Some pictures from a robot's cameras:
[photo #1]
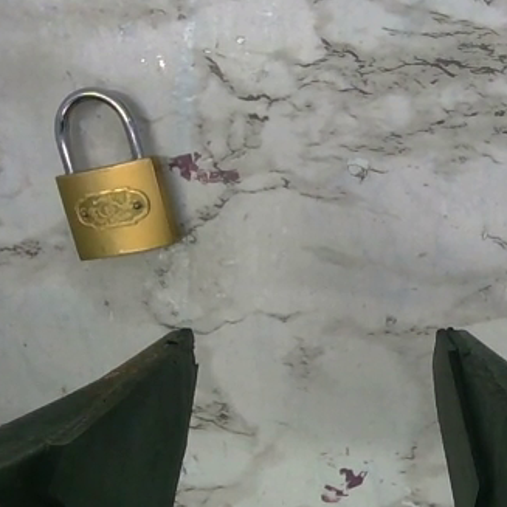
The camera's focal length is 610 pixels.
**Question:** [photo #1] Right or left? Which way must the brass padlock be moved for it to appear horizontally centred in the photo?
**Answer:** Right

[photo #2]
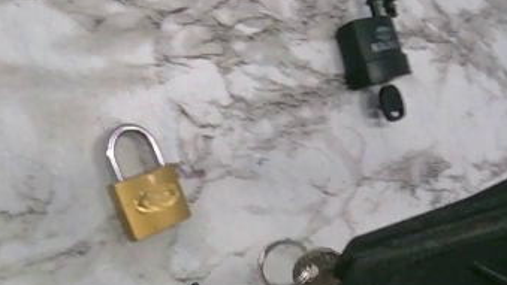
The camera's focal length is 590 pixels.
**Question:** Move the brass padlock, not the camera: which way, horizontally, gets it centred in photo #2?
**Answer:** Right

